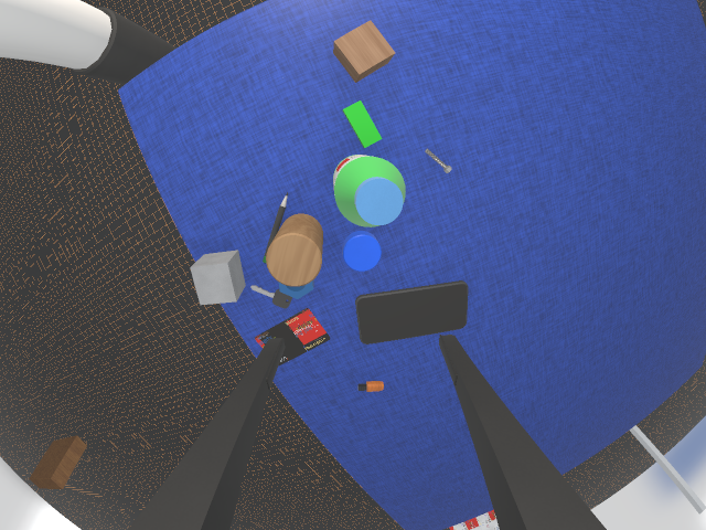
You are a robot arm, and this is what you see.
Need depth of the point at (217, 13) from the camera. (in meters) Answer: Approximately 0.826 meters.
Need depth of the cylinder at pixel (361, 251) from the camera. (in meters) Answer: Approximately 0.357 meters.
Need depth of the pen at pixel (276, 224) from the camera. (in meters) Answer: Approximately 0.354 meters.
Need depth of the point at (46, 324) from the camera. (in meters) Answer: Approximately 1.159 meters.
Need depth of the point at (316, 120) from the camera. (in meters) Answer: Approximately 0.326 meters.
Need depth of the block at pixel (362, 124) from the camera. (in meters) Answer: Approximately 0.319 meters.
